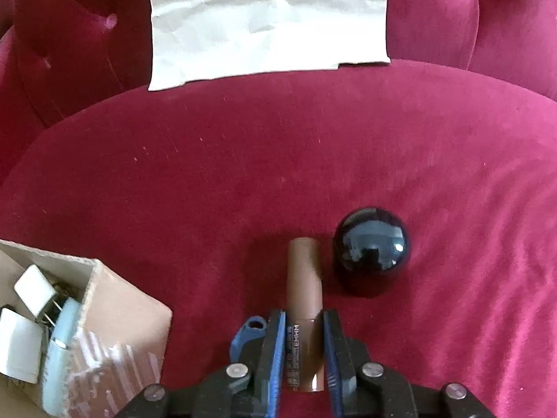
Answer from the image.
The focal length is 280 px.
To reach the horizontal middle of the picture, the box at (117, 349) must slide right.
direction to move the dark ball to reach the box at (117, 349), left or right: left
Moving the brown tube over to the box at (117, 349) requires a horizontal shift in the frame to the left.
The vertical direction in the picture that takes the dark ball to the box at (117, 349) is down.
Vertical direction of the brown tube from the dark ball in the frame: down
